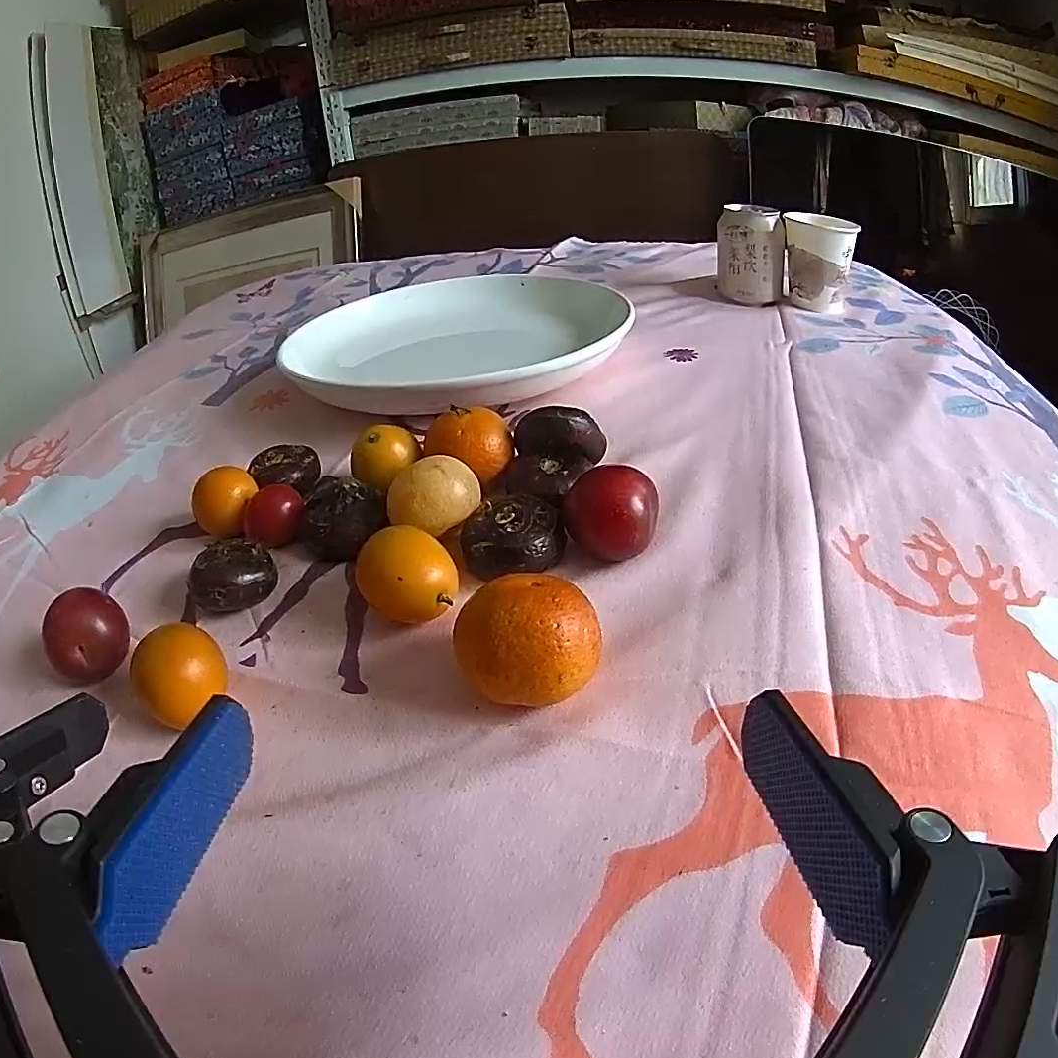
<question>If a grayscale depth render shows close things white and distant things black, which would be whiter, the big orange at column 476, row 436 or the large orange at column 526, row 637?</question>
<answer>the large orange</answer>
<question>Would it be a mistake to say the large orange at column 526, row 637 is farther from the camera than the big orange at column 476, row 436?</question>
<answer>yes</answer>
